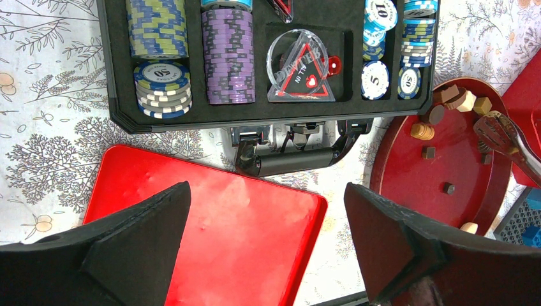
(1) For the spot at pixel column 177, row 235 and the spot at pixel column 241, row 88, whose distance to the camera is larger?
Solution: The spot at pixel column 241, row 88
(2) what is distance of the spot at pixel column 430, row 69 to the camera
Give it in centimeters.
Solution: 31.1 centimetres
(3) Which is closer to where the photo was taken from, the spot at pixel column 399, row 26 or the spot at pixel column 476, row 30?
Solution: The spot at pixel column 399, row 26
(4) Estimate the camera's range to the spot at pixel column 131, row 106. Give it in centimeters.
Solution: 20.0 centimetres
